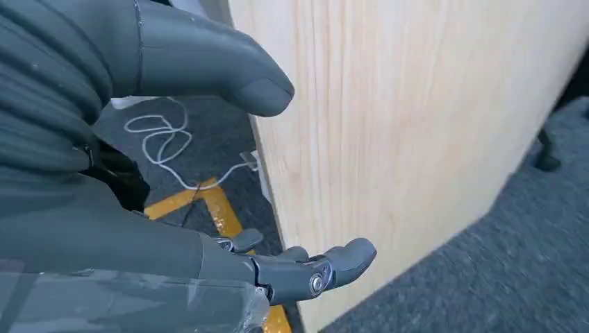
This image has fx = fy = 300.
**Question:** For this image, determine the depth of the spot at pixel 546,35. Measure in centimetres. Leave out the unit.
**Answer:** 40.6

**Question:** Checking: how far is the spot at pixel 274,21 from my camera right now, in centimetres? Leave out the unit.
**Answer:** 20.4

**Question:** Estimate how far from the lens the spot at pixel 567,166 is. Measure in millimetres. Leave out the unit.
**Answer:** 882

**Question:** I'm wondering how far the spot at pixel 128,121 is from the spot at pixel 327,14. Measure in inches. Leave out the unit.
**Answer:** 47.3

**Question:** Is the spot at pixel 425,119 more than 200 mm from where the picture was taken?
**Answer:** yes

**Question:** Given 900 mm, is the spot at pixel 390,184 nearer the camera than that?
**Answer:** yes

